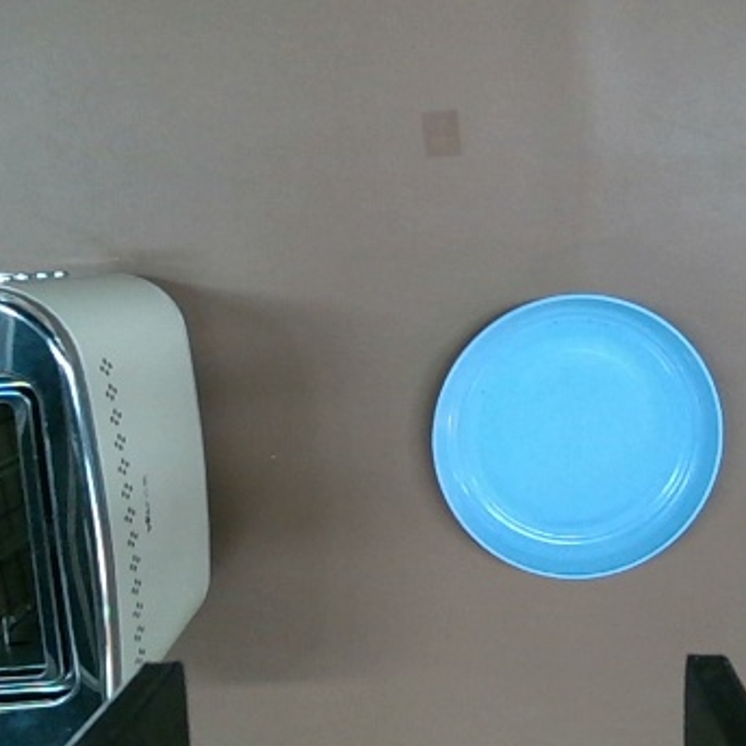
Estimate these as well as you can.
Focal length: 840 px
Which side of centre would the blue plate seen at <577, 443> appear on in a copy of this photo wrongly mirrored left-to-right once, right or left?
left

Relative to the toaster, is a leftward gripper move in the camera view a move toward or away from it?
toward

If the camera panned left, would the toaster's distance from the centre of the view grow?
no

